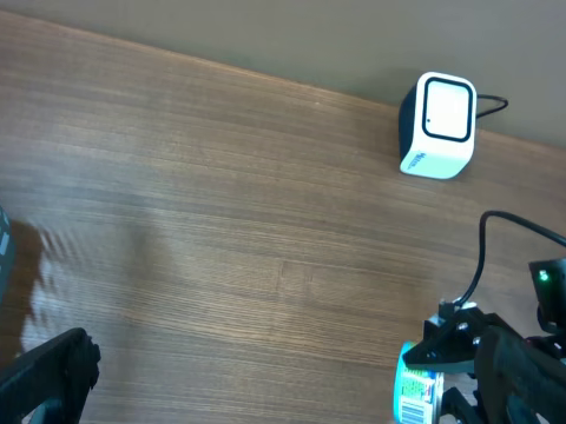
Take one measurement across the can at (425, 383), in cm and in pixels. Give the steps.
True size ≈ 4.0 cm
Edges: (394, 382), (443, 384)
Size in pixels = √((443 - 394)² + (384 - 382)²) = 49 px
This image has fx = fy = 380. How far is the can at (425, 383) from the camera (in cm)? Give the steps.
Distance = focal length × true size / size in pixels = 380 × 4.0 / 49 = 31.0 cm
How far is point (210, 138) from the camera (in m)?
0.509
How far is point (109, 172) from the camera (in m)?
0.463
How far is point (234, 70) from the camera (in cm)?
56.3
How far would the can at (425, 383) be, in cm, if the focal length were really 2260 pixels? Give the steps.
Distance = focal length × true size / size in pixels = 2260 × 4.0 / 49 = 184.5 cm
